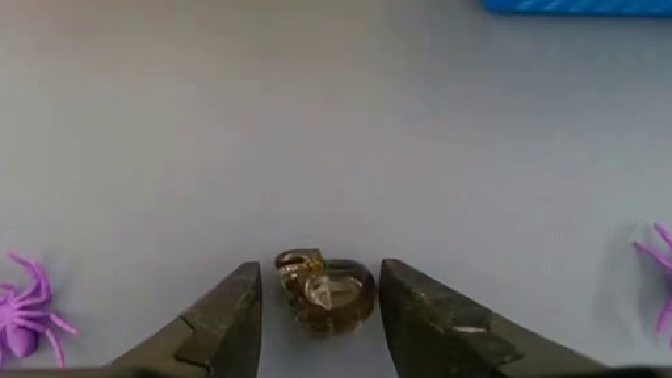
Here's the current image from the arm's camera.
The blue basket located at (668, 3): how do the jaws need to move on all three axes to get there?
right 9 centimetres / up 7 centimetres / forward 2 centimetres

